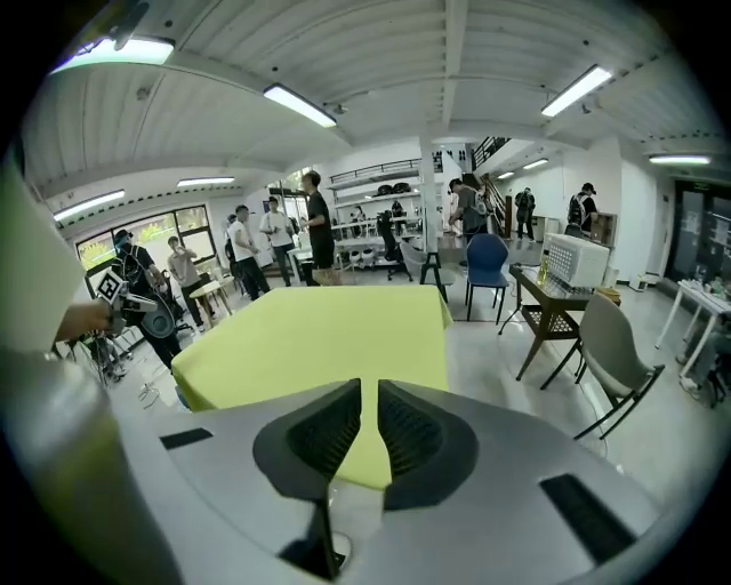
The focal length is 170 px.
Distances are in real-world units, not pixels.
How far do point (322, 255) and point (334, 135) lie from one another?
287.2cm

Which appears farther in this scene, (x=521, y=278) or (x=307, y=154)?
(x=307, y=154)

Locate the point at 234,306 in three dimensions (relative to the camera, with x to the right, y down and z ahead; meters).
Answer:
(-3.068, 0.255, 3.442)

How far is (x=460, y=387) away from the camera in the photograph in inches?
46.19

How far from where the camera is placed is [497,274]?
5.956 feet

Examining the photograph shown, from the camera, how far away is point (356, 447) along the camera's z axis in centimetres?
22.2

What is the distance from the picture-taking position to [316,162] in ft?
12.97

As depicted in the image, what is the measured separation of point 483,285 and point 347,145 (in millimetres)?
4262

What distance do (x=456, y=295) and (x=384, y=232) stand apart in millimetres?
1814

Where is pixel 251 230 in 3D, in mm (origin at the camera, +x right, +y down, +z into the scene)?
(-4278, -2422, 5512)

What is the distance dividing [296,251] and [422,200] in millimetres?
2946

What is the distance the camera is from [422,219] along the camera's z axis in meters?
3.85

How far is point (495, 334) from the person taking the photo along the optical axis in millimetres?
1632

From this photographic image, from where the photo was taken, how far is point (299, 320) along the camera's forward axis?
1.999 feet

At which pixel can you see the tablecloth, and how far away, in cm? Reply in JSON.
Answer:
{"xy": [320, 333], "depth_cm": 52.4}

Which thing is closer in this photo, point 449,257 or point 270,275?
point 449,257

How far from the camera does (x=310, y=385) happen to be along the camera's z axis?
0.35 m

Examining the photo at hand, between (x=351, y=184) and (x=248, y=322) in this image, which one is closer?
(x=248, y=322)
